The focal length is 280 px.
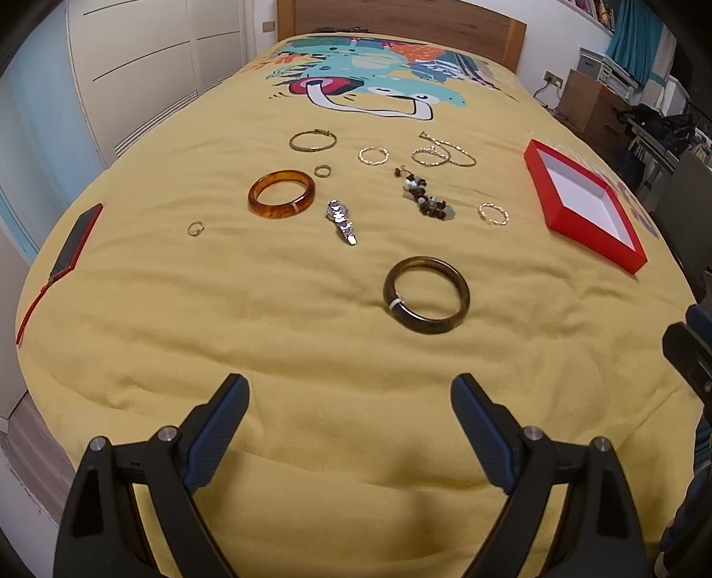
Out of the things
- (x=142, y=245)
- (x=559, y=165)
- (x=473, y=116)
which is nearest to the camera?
(x=142, y=245)

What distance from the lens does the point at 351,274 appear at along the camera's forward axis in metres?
0.24

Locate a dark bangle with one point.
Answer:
(426, 294)

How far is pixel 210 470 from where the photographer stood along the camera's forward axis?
65mm

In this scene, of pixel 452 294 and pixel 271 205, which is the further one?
pixel 271 205

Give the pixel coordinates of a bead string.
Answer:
(424, 197)

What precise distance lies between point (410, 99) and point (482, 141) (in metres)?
0.20

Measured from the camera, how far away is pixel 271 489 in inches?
5.16

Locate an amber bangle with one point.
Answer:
(281, 194)

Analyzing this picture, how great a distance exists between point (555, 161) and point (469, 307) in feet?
1.29

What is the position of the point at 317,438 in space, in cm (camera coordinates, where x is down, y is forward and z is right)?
(9.7, 16.0, -2.5)

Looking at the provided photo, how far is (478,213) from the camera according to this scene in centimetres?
29.1

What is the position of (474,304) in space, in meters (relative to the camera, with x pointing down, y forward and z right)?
(0.013, 0.226, 0.103)

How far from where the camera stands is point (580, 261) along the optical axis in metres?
0.26

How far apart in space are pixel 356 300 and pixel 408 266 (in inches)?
2.28

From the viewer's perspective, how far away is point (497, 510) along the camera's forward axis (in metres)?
0.12

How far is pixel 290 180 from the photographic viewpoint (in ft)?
1.00

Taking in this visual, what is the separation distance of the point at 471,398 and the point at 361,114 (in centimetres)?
49.1

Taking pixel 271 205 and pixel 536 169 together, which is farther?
pixel 536 169

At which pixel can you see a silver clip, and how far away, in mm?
(341,215), 276 mm

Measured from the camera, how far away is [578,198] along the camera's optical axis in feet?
1.14
